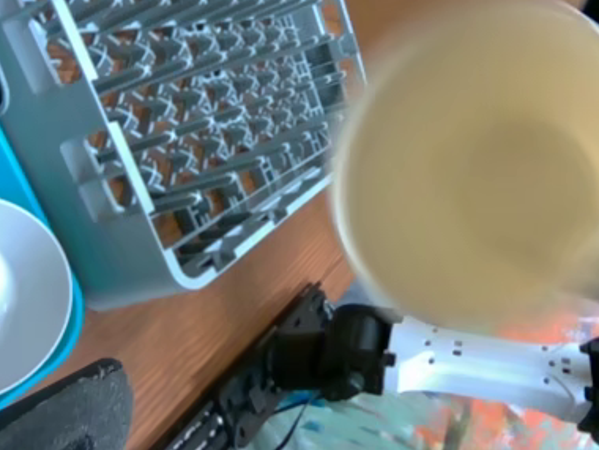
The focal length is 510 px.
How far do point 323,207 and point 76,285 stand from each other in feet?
1.399

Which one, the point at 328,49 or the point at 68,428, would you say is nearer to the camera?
the point at 68,428

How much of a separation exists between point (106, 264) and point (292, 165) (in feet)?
1.109

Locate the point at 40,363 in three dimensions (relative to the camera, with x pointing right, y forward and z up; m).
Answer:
(-0.161, 0.353, -0.087)

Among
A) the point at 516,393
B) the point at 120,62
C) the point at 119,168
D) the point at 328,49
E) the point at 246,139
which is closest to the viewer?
the point at 119,168

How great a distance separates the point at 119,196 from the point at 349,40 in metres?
0.483

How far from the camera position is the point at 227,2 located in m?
0.580

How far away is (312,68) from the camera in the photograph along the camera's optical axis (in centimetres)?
75.9

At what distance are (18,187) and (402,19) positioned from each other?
731 millimetres

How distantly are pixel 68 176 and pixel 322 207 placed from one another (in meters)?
0.437

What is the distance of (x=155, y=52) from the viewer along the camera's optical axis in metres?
0.532

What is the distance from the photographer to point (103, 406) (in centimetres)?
9.3

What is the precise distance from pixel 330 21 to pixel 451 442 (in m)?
1.052

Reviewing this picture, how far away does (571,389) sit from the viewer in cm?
43.6

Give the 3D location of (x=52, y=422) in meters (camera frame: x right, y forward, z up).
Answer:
(-0.035, 0.080, -0.028)

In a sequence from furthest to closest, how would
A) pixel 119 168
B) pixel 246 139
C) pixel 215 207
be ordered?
pixel 246 139 → pixel 215 207 → pixel 119 168

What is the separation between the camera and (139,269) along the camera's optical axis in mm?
397

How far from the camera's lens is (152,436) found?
1.549 ft

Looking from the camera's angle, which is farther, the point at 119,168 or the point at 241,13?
the point at 241,13

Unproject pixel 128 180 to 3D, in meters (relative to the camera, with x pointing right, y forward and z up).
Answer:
(-0.116, 0.374, 0.031)

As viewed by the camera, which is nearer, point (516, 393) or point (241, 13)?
point (516, 393)

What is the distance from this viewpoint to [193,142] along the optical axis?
1.822 feet

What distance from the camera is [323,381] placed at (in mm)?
513
